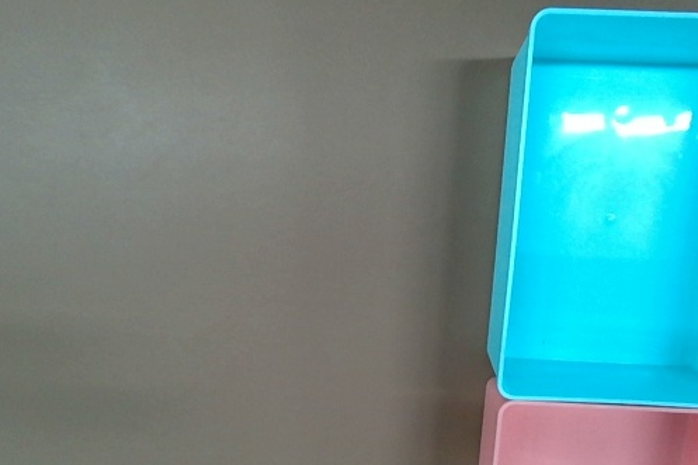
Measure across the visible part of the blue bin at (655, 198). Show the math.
Physical size: about 31.9 cm
Edge pixels: (640, 403), (660, 13)
Apparent size = sqrt((660 - 640)^2 + (403 - 13)^2) = 391 px
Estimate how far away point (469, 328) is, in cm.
56.4
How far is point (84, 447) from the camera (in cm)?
60.4
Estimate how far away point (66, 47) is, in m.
0.523
